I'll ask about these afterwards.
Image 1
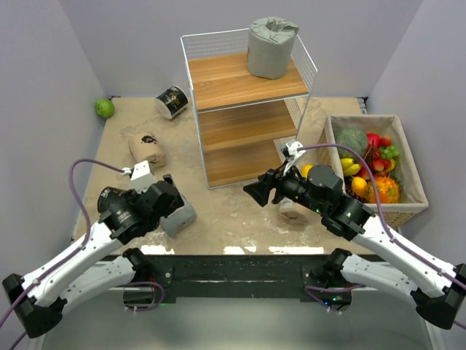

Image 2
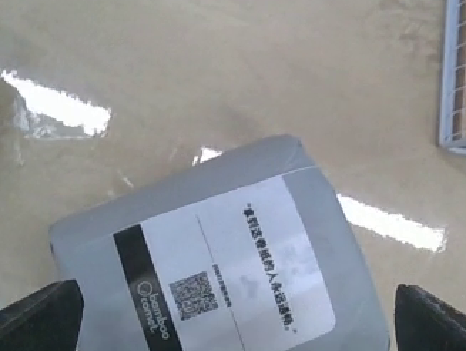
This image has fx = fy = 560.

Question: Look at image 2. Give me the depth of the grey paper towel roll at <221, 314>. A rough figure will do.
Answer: 19 cm

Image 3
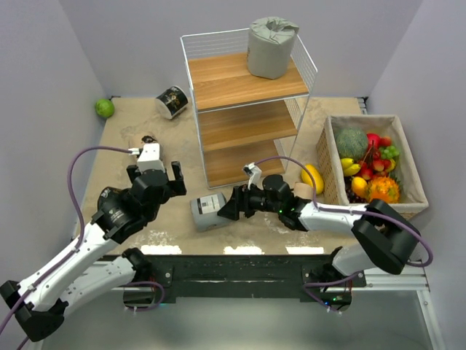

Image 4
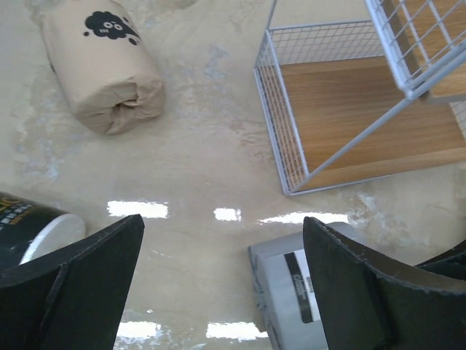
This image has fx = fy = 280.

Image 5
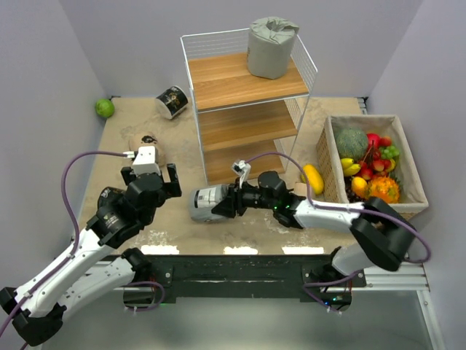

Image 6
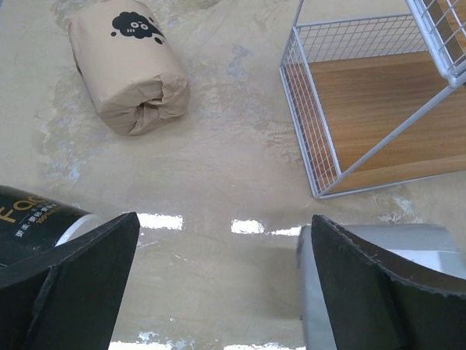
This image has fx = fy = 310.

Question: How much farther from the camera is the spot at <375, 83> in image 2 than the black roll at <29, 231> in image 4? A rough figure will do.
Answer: 8 cm

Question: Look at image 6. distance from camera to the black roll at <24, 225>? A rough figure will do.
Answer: 26 cm

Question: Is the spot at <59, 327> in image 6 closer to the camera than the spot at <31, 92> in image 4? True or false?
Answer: True

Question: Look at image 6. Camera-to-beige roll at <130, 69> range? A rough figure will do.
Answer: 31 cm

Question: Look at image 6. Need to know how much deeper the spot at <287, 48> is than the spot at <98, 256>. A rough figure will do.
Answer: 29 cm

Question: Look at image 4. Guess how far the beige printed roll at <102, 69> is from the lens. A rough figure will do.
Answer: 29 cm

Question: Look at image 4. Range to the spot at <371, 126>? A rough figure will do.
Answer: 18 cm

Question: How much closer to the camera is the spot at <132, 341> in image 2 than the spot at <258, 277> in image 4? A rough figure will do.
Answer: 10 cm

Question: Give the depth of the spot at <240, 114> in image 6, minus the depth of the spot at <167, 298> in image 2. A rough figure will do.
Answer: 22 cm

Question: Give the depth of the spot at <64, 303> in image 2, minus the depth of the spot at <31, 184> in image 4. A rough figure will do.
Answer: -20 cm

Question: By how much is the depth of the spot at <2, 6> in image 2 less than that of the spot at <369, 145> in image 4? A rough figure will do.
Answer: 11 cm

